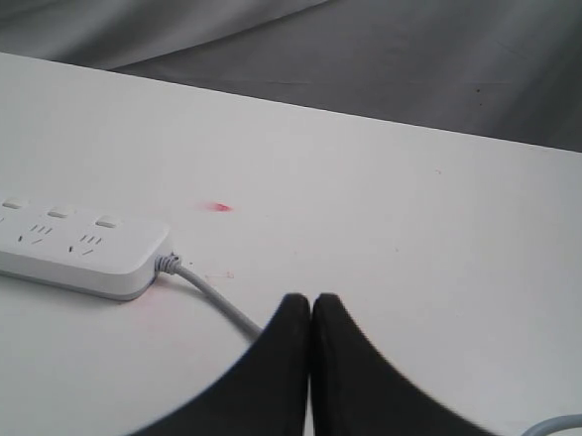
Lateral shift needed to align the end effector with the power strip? Left by 16.3cm.
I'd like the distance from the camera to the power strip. 36.5cm.
